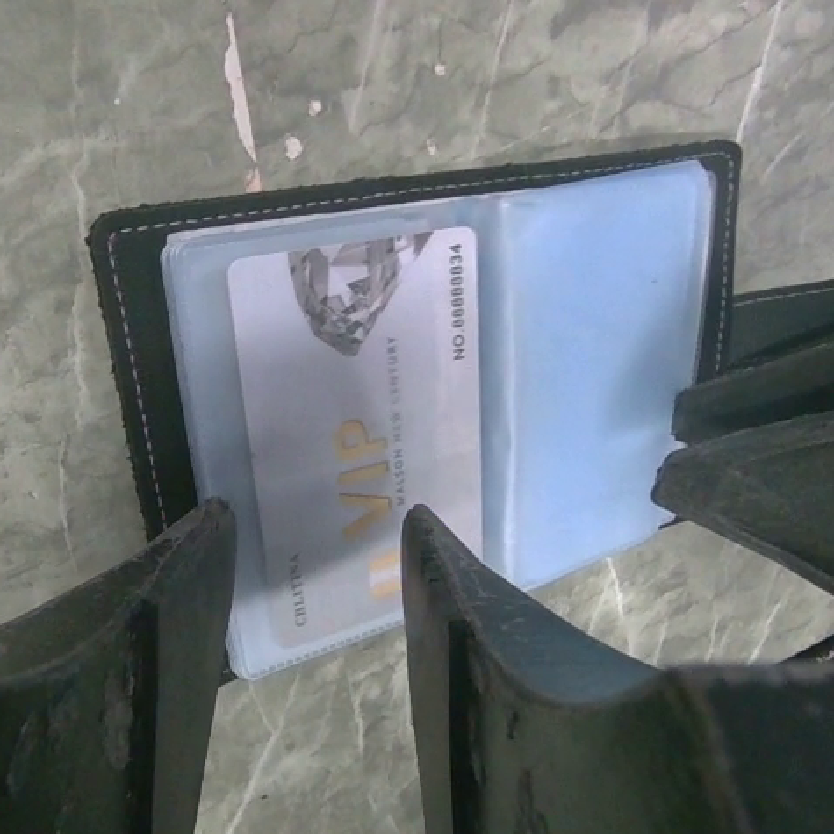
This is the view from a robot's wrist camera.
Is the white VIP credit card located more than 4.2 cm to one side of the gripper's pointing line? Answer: No
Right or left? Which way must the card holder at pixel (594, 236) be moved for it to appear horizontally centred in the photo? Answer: Left
